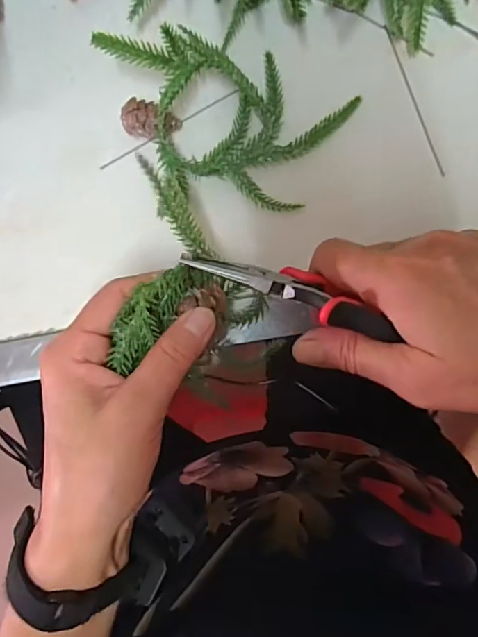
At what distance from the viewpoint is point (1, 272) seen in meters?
0.321

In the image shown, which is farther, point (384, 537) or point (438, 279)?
point (384, 537)

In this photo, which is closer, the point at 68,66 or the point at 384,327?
the point at 384,327

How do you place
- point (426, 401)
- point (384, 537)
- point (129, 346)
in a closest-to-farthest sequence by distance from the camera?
1. point (426, 401)
2. point (129, 346)
3. point (384, 537)

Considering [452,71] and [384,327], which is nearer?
[384,327]

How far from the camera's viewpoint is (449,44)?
12.72 inches

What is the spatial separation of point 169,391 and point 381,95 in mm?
234

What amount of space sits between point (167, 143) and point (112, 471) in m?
0.192

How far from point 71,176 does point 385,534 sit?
29.7cm

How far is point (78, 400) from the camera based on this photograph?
0.213 meters

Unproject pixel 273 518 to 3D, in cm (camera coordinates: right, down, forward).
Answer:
(2.0, 12.3, 30.9)

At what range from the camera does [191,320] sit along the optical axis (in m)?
0.234

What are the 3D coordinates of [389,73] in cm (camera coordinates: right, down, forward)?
(9.1, -15.2, 32.5)

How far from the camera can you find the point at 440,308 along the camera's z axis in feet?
0.658

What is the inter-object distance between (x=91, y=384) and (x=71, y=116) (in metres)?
0.197

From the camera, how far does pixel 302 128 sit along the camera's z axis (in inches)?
12.68

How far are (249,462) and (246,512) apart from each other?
0.072m

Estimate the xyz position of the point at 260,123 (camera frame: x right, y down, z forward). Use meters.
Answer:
(0.012, -0.122, 0.317)

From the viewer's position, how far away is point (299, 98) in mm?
324

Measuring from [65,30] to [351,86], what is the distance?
0.190 meters

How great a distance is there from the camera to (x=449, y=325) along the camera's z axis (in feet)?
0.646

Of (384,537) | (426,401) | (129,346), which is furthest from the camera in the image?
(384,537)

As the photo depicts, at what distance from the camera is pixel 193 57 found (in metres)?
0.288
